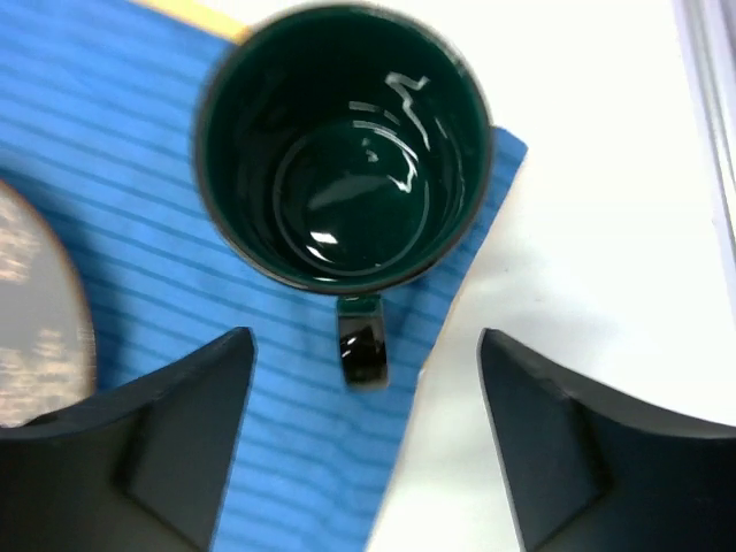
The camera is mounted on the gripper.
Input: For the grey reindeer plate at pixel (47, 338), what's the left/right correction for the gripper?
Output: Roughly 144 millimeters left for the grey reindeer plate.
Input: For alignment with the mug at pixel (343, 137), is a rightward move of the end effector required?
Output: no
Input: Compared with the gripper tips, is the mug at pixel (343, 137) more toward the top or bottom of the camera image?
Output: The mug at pixel (343, 137) is closer to the top edge than the gripper tips.
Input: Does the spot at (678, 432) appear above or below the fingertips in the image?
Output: The spot at (678, 432) appears below the fingertips in the image.
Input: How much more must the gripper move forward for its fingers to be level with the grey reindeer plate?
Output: 28 millimeters in the pointing direction.
